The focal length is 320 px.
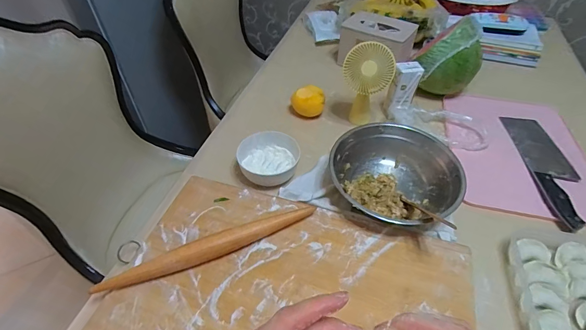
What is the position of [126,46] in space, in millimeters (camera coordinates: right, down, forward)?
(-526, -375, 1019)

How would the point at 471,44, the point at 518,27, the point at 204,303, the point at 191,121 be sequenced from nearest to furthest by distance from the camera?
the point at 204,303 → the point at 471,44 → the point at 518,27 → the point at 191,121

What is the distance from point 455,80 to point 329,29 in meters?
0.431

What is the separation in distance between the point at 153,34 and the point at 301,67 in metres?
0.556

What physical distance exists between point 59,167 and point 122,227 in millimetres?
236

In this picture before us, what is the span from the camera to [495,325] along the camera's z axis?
0.420 metres

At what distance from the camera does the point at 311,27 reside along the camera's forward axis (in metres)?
0.985

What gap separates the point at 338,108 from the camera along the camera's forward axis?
0.729m

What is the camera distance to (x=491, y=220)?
528 mm

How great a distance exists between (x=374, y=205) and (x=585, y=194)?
1.285 ft

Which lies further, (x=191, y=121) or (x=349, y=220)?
(x=191, y=121)

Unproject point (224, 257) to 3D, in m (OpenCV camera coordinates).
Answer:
(-0.099, 0.133, 0.463)

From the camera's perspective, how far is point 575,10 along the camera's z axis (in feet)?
3.479

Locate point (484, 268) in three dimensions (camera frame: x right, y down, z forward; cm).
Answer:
(27.8, 15.0, 47.0)

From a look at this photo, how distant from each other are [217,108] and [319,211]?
2.256 ft

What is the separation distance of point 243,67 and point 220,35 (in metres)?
0.155

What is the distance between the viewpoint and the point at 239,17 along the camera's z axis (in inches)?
47.39

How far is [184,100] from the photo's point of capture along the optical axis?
1.299 m

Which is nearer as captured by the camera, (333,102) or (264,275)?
(264,275)

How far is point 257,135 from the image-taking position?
60.0 centimetres

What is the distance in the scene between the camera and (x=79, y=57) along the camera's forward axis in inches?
28.30

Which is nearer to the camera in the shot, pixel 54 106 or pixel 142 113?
pixel 54 106

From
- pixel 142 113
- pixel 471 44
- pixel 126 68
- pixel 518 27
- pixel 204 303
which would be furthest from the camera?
pixel 142 113
